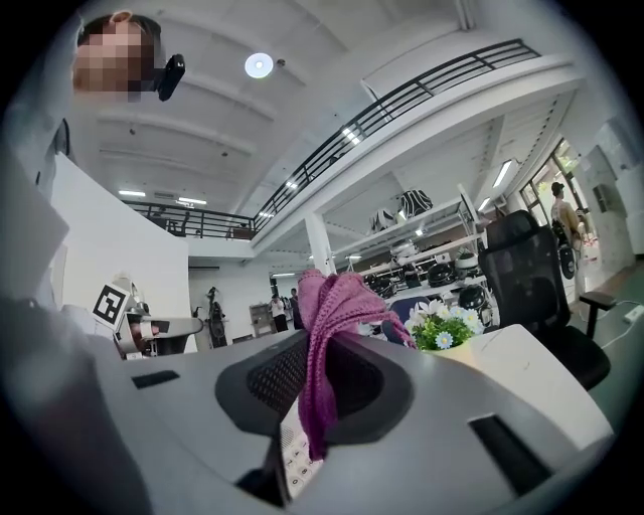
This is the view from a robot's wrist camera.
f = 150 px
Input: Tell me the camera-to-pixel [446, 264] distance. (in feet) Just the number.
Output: 5.0
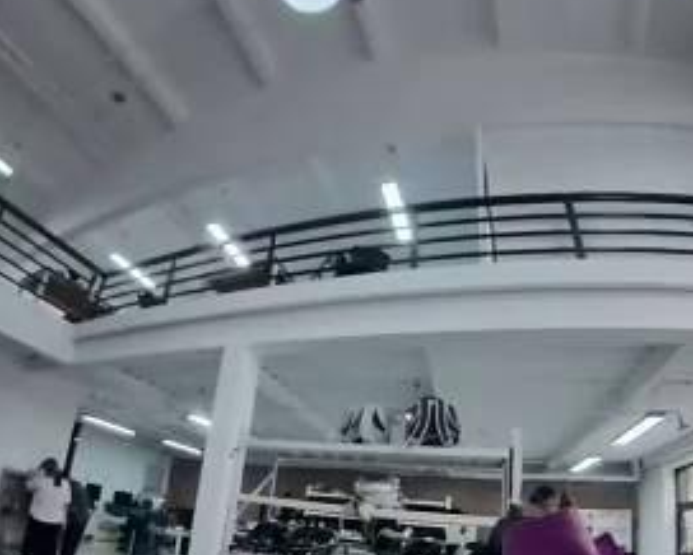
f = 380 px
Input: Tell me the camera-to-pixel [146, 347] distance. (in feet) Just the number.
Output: 11.4
